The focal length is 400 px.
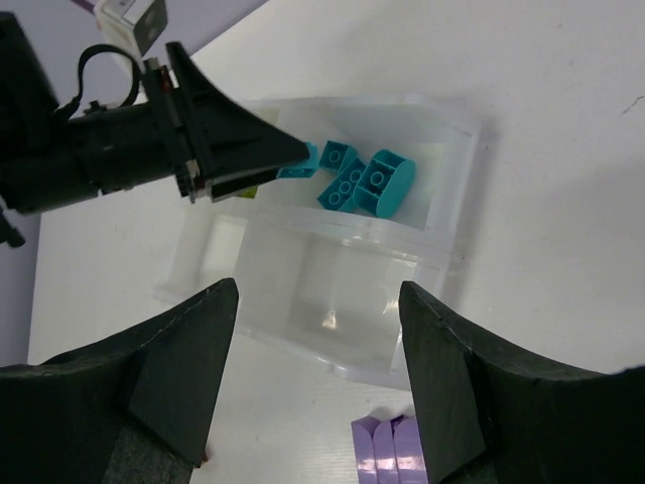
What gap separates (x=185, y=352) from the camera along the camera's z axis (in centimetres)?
9.9

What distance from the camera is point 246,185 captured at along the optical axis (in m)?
0.324

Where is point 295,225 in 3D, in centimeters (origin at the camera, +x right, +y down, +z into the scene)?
(-3.2, -1.3, 36.7)

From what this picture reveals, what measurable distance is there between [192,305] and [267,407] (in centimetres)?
36.7

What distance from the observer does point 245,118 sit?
286 mm

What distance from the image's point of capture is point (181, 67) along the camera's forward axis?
26.9 cm

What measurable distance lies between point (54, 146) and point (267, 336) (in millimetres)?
220

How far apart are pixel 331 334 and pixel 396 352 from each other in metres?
0.099

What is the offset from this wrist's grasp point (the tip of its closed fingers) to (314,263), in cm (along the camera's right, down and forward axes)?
(-1.2, 0.8, 29.2)

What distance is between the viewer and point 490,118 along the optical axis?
0.371m

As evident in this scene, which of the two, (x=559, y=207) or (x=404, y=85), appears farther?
(x=404, y=85)

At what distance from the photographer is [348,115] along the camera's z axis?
0.379m

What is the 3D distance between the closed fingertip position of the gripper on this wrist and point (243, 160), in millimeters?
164

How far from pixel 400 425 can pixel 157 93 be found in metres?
0.316

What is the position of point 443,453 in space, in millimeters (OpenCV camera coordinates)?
(25, 48, 88)

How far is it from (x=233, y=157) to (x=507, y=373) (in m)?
0.251

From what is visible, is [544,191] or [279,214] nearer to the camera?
[544,191]

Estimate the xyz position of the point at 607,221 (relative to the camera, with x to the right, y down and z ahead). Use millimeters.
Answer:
(218, -15, 308)

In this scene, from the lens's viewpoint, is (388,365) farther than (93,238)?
No

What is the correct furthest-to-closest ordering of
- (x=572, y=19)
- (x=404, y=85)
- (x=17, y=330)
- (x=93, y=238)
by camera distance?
1. (x=17, y=330)
2. (x=93, y=238)
3. (x=404, y=85)
4. (x=572, y=19)

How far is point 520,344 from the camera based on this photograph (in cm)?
32.2

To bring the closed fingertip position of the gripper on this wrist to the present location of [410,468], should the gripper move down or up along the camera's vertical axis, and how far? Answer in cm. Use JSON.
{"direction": "down", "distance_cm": 16.6}

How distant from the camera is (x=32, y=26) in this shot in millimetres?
562

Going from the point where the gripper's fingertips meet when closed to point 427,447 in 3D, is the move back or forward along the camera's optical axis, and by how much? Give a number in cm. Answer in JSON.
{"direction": "back", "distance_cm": 4.6}

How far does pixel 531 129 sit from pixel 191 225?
1.326 ft

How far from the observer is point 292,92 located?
508 millimetres

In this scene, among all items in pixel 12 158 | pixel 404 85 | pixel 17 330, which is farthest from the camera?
pixel 17 330
